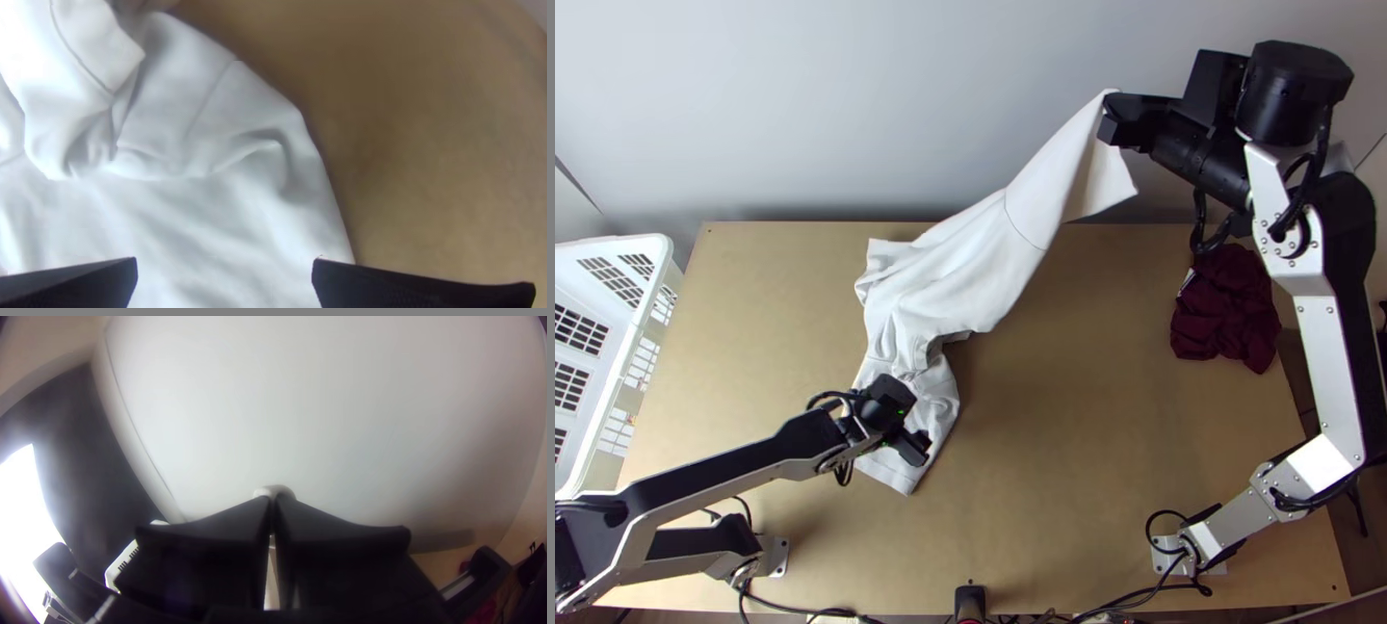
- Say the depth of the spot at pixel (181, 238).
- 13.9cm
- Say the depth of the spot at pixel (421, 244).
- 15.7cm
- Say the depth of the spot at pixel (328, 240).
- 14.9cm
- Say the depth of the shirt at pixel (200, 236).
- 14.1cm
